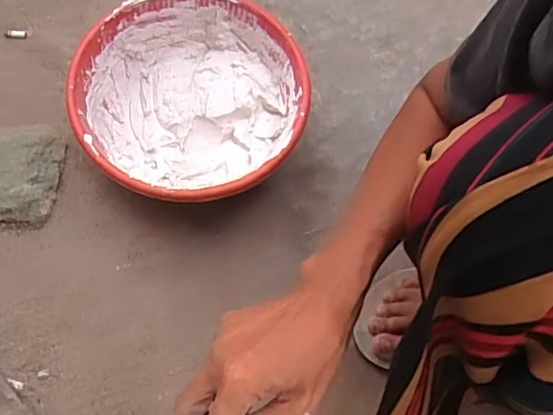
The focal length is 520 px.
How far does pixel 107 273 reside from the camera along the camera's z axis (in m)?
0.566

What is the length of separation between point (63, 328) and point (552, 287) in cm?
46.9

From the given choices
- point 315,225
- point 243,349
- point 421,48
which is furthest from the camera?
point 421,48

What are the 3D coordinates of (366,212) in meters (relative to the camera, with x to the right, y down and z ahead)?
(0.061, 0.003, 0.386)

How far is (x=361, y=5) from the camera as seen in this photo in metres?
0.742

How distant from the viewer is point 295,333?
1.125ft

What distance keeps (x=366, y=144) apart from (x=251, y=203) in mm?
166

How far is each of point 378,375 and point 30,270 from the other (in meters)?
0.382

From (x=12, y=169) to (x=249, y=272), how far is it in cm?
28.5

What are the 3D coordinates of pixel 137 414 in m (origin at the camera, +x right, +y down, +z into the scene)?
(-0.139, 0.204, 0.523)

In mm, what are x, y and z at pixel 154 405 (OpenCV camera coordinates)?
(-123, 196, 528)

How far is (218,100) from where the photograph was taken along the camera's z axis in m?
0.619

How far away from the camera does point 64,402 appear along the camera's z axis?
0.510m

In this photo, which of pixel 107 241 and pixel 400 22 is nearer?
pixel 107 241

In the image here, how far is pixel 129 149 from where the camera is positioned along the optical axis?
0.605m

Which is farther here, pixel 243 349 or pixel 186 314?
pixel 186 314

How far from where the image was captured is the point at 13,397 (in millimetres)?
465

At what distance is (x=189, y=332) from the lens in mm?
560

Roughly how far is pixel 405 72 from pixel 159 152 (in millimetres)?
346

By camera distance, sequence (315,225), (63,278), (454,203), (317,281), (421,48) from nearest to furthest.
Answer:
(454,203) → (317,281) → (63,278) → (315,225) → (421,48)

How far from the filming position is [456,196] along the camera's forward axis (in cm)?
24.3

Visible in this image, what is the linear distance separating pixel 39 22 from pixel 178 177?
31.5cm

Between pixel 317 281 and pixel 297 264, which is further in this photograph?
pixel 297 264
